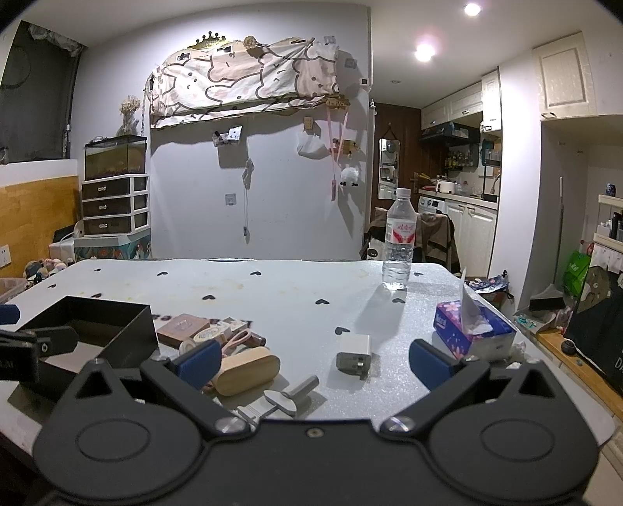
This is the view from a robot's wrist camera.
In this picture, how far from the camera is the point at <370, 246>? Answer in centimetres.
I'd estimate 139 cm.

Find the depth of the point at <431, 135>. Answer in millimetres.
About 2837 mm from the camera.

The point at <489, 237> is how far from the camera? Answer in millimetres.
Roughly 1860 mm from the viewpoint.

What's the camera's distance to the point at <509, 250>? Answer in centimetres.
Close to 162 cm.

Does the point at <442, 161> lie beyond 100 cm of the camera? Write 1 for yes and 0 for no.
1

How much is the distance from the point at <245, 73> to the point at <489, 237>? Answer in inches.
75 in or so.

